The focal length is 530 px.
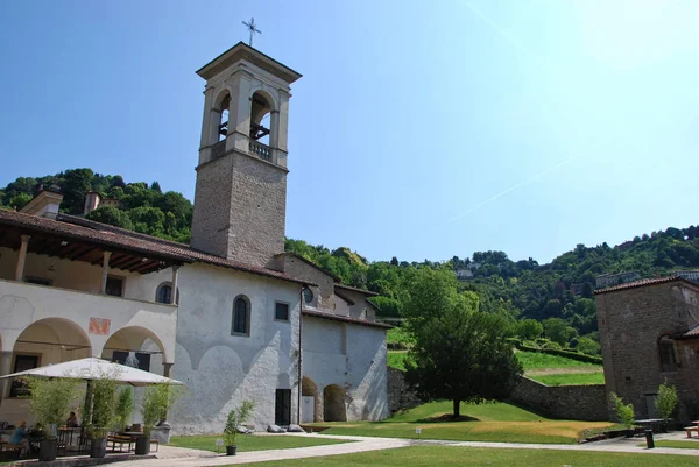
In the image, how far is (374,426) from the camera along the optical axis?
26156mm

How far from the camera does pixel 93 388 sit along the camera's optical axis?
558 inches

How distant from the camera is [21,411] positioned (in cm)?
1909

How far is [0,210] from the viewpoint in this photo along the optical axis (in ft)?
60.7

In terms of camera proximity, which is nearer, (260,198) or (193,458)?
(193,458)

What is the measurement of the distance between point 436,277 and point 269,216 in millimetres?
26450

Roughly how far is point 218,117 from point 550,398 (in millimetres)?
29542

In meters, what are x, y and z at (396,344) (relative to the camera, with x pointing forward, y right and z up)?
(58.16, 5.17, -12.13)

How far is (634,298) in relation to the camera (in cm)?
3097

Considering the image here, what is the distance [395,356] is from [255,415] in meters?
24.9

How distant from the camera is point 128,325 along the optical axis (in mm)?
19250

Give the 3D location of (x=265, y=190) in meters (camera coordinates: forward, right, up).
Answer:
(33.97, -5.41, 2.76)

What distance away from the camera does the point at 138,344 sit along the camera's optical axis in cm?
2200

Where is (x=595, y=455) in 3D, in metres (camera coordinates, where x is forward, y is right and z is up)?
(13.97, 6.49, -5.86)

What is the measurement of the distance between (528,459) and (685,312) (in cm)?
2155

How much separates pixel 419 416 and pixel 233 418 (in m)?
20.8

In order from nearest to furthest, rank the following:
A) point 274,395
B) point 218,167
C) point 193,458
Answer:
point 193,458
point 274,395
point 218,167

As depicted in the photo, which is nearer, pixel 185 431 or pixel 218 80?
pixel 185 431

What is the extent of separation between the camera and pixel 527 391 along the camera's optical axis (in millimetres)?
37781

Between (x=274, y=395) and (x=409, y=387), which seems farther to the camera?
(x=409, y=387)

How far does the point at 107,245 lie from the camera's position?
18.4 meters

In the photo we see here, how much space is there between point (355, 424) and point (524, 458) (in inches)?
643

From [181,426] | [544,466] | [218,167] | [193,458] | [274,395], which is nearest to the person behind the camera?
[544,466]
